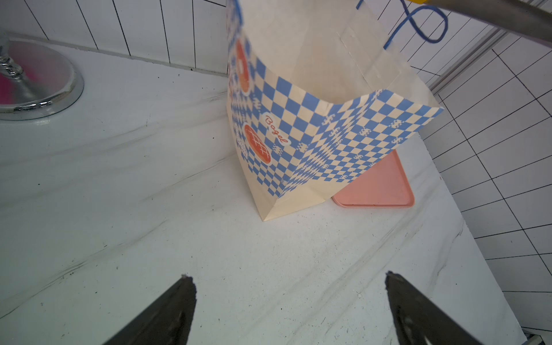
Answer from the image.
Checking: how far is the point at 326,128 from my camera right now? Reply in plain English.
The distance from the camera to the point at 326,128 is 144 mm.
Checking: how far is the point at 394,164 from my camera right now? Reply in plain English.
The distance from the camera to the point at 394,164 is 592 mm.
Checking: how far is the point at 506,93 from my camera right now? Reply in plain English.
The distance from the camera to the point at 506,93 is 559 mm.
Checking: how far is the point at 167,233 from my camera right now? Reply in plain English.
The distance from the camera to the point at 167,233 is 304 mm.
Checking: how far is the point at 369,245 from my camera right now? Reply in plain English.
The distance from the camera to the point at 369,245 is 436 mm.
Checking: how far is the point at 461,166 from my camera right now? Reply in plain English.
The distance from the camera to the point at 461,166 is 634 mm.
